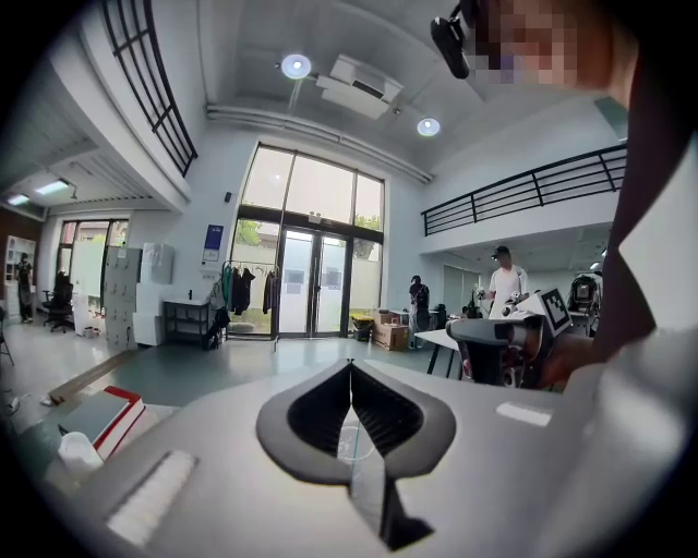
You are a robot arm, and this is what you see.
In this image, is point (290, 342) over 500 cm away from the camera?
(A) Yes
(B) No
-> B
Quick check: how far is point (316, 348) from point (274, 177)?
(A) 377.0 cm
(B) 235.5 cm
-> A
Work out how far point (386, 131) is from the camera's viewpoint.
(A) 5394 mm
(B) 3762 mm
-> B
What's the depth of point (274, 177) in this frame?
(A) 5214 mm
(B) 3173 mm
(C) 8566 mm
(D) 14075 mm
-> B
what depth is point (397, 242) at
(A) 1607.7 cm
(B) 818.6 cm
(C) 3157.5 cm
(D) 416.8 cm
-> D
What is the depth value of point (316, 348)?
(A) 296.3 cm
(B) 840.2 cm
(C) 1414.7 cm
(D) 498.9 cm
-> A
